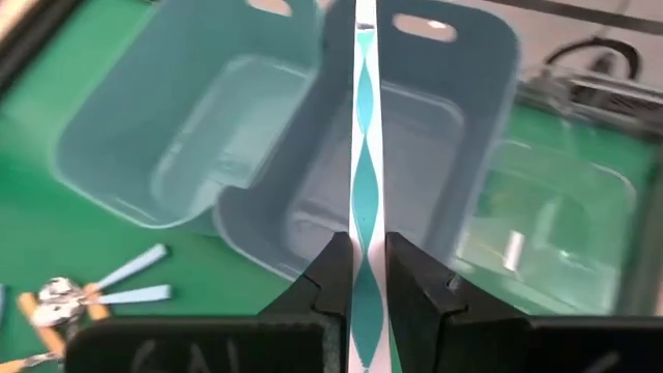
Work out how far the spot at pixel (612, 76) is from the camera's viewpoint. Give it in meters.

I'd estimate 0.339 meters.

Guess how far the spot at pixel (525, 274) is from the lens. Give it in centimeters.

Roughly 31.6 centimeters from the viewpoint.

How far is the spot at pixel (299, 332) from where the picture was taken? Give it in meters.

Maybe 0.035 meters.

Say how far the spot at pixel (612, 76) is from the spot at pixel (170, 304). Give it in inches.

Looks like 20.6 inches.

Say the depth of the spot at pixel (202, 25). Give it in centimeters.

40.7 centimeters, roughly.

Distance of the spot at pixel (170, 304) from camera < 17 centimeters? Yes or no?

no

